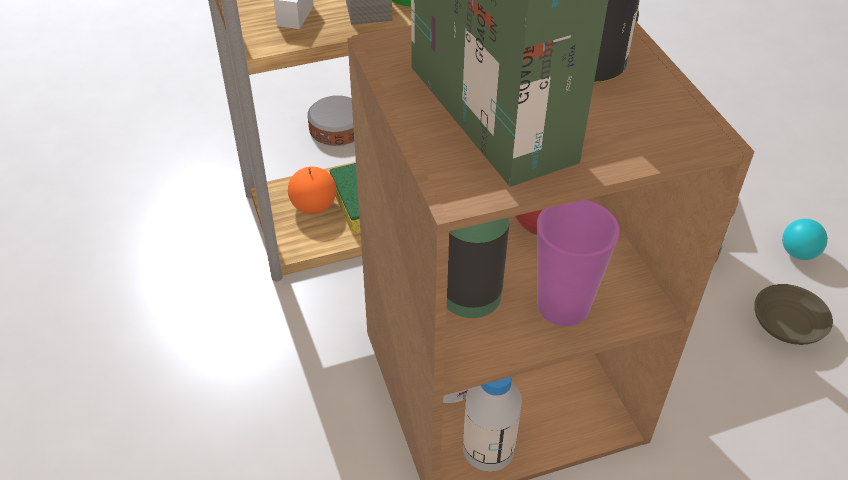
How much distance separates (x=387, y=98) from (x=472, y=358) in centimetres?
24.0

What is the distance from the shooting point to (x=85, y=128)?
1.325 meters

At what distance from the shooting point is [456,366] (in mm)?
767

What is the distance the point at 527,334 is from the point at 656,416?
217mm

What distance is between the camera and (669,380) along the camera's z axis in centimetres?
86.8

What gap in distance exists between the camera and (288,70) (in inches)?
56.35

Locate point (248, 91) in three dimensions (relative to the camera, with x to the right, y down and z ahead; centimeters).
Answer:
(-18.1, -15.3, 90.5)

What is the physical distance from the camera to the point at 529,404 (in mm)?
978

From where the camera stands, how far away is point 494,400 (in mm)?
846

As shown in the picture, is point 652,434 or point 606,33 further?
point 652,434

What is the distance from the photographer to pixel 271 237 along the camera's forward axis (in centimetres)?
105.8

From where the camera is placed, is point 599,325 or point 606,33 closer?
point 606,33

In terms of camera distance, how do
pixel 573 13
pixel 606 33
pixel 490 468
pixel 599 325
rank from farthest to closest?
pixel 490 468 > pixel 599 325 > pixel 606 33 > pixel 573 13

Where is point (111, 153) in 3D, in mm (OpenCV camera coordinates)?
(-457, -127, 1285)

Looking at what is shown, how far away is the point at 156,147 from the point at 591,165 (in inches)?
32.82

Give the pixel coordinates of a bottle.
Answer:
[491,424]

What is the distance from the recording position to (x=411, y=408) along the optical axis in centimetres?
87.4

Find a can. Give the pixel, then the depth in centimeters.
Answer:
(332, 120), 128.5 centimeters

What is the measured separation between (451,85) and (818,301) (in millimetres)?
638
